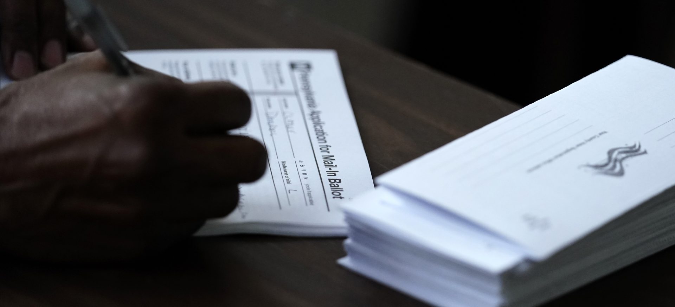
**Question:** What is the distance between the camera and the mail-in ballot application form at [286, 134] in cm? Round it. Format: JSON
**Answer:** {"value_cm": 80}

